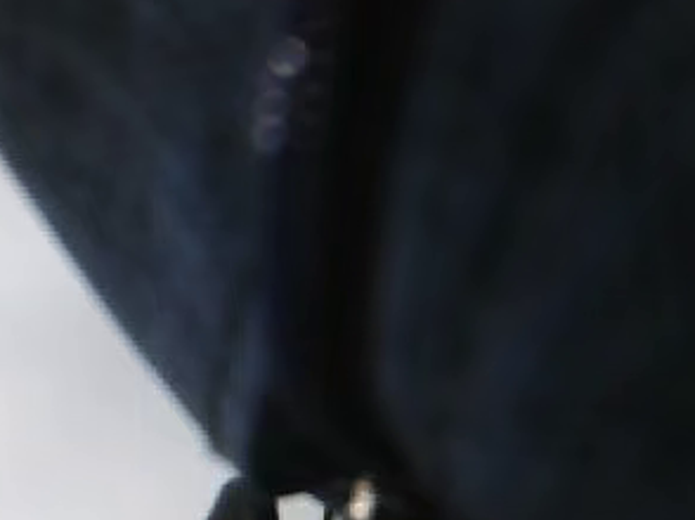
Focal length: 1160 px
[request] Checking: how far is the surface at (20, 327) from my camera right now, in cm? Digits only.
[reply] 20.2
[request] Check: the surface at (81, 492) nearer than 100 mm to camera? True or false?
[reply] false
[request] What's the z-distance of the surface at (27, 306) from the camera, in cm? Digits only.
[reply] 20.4
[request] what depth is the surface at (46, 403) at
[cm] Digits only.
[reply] 19.4
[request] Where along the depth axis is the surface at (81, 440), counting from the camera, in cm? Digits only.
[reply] 18.9
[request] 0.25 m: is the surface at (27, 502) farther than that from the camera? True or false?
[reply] false
